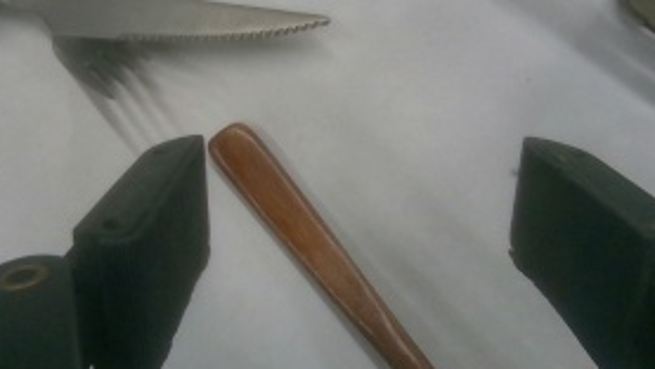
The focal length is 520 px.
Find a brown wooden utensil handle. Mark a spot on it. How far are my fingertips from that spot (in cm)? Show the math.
Where the fingertips would meet: pixel (354, 165), depth ≈ 11.2 cm
Brown wooden utensil handle: pixel (242, 157), depth ≈ 16.4 cm
Forward = object depth - fingertip depth = 16.4 - 11.2 = 5.2 cm
Right of the fingertips ≈ -3.2 cm
Down from the fingertips ≈ 0.0 cm
Straight-line distance = sqrt(forward^2 + right^2 + down^2) = sqrt(5.2^2 + (-3.2)^2 + 0.0^2) = 6.1 cm
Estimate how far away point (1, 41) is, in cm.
19.3
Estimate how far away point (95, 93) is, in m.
0.18
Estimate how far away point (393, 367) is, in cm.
14.3
